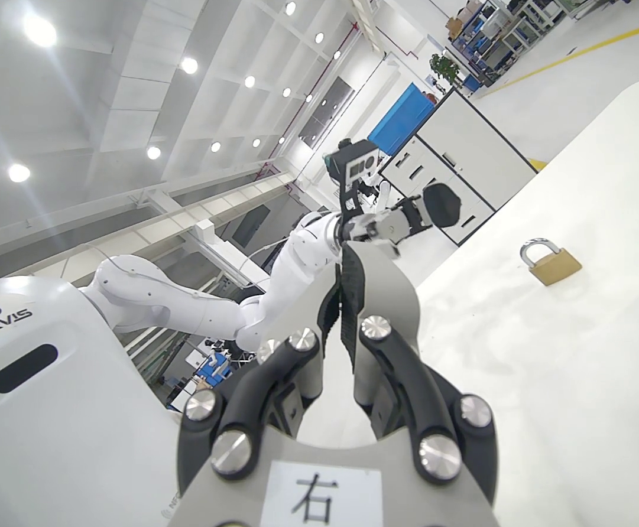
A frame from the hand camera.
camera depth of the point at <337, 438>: 473 millimeters
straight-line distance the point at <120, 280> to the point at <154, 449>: 290 millimeters
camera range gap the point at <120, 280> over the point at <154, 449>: 142 millimeters
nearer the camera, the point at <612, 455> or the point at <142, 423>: the point at <612, 455>
